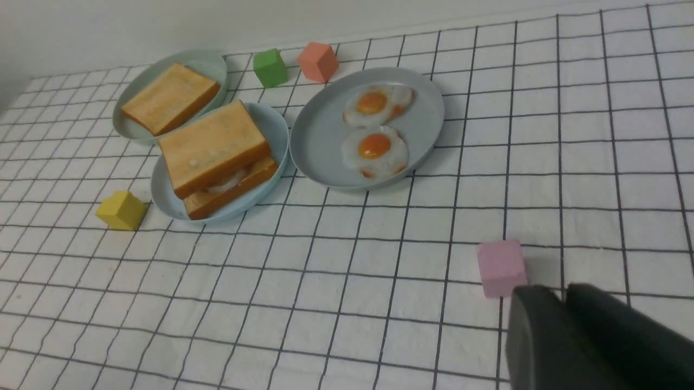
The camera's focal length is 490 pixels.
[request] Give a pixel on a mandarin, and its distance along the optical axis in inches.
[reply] can't see any mandarin
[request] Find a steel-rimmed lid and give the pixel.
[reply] no steel-rimmed lid visible
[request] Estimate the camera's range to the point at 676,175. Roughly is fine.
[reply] about 17 inches
